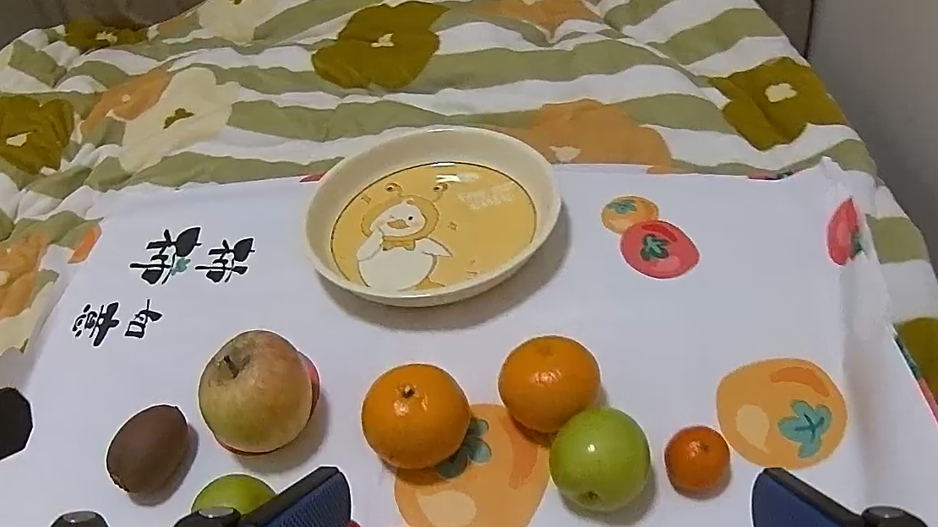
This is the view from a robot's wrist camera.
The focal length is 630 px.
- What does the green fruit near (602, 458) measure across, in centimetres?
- 5.3 cm.
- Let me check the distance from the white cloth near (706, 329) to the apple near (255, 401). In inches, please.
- 11.5 in.
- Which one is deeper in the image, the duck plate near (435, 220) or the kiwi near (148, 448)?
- The duck plate.
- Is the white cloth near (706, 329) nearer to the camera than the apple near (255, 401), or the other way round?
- The apple.
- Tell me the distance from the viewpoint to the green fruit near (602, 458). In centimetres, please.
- 31.4 cm.
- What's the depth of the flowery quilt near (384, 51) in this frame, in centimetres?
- 102.0 cm.
